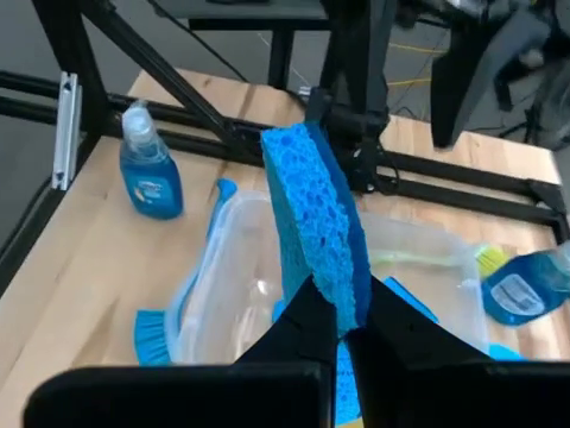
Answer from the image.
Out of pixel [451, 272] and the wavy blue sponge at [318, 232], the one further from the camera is pixel [451, 272].
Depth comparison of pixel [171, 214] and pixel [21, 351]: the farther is pixel [171, 214].
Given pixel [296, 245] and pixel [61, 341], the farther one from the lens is pixel [61, 341].
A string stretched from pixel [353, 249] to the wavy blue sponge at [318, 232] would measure 9 millimeters.
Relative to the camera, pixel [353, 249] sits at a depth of 86 millimeters.
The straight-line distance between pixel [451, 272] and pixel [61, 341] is 423 millimeters.
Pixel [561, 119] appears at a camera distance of 1740 millimeters.
